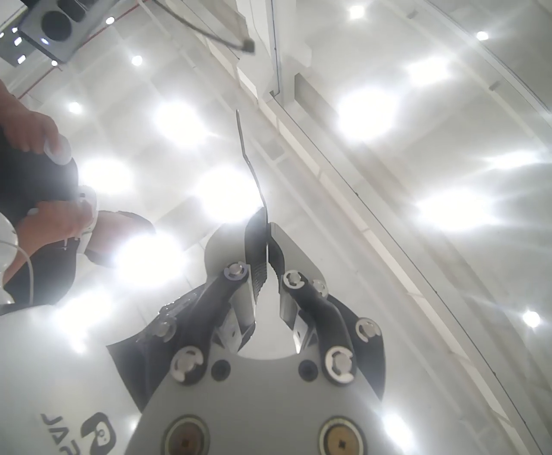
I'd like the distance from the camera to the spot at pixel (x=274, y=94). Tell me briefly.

I'd estimate 5.4 m.

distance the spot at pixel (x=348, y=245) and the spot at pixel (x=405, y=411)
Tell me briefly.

approx 3.1 m

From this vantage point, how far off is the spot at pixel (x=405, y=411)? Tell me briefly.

The spot at pixel (x=405, y=411) sits about 3.2 m away.

